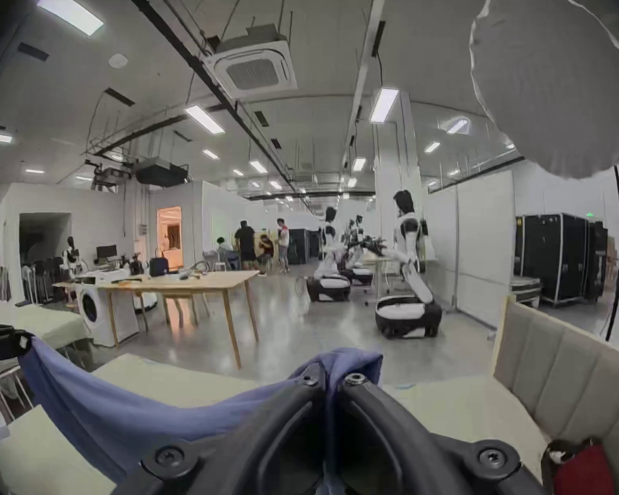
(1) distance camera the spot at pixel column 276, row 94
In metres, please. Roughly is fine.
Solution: 5.3 metres
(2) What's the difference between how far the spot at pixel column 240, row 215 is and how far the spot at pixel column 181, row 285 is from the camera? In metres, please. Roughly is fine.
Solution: 6.5 metres
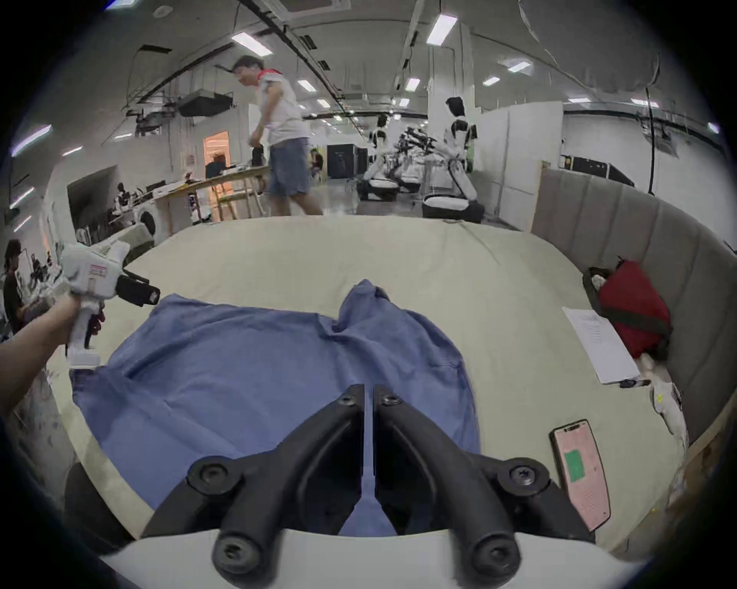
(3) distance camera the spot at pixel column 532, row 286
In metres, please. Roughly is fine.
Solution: 0.4 metres
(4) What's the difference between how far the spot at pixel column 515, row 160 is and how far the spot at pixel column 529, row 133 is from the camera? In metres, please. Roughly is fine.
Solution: 0.4 metres
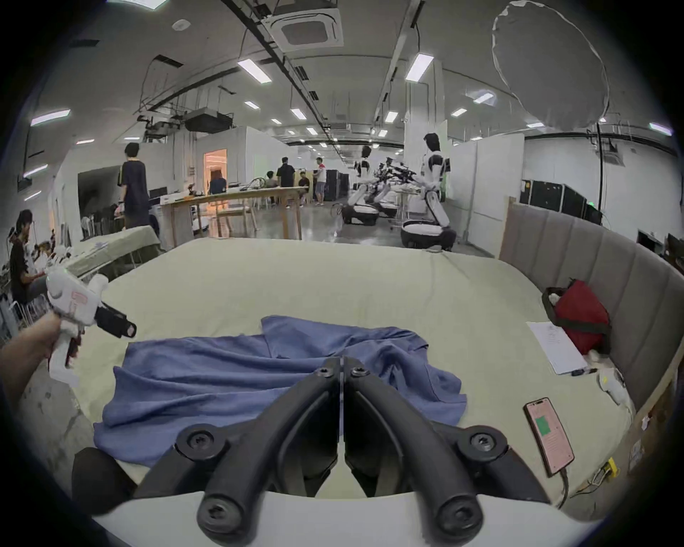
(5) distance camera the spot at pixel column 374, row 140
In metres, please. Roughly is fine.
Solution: 6.9 metres
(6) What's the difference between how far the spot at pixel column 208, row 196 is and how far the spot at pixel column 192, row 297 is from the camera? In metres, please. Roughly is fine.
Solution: 1.2 metres
